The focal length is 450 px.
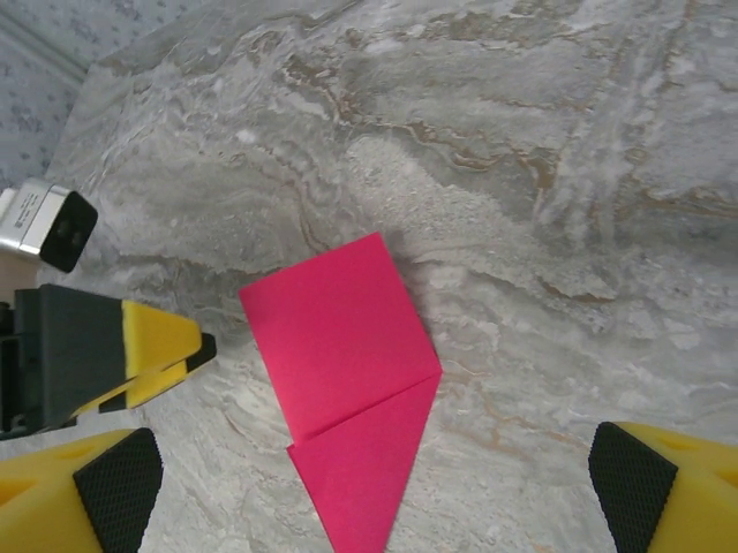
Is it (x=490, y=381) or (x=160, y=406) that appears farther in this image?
(x=160, y=406)

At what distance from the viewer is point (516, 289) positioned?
0.843 feet

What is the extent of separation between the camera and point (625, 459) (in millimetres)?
83

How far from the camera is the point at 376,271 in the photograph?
27.8 centimetres

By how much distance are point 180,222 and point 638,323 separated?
1.321 feet

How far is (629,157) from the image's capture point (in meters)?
0.250

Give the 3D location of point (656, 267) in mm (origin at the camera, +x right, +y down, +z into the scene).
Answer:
(144, -5, 224)

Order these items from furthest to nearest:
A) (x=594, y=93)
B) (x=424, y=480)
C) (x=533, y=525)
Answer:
(x=594, y=93) > (x=424, y=480) > (x=533, y=525)

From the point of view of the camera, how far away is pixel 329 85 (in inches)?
15.99

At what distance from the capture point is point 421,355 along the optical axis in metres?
0.263

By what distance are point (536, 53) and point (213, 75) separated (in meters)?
0.376

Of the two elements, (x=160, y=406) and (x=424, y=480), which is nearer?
(x=424, y=480)

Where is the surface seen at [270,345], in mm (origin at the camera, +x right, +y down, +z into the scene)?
(-60, 41, 270)

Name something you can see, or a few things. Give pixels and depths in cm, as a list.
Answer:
- plane [347,347]: 26.7 cm

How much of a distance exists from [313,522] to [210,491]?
0.092 meters

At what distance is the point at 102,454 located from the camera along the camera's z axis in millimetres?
78

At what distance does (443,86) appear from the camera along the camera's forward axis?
1.107 ft

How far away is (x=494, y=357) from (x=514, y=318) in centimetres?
2.5
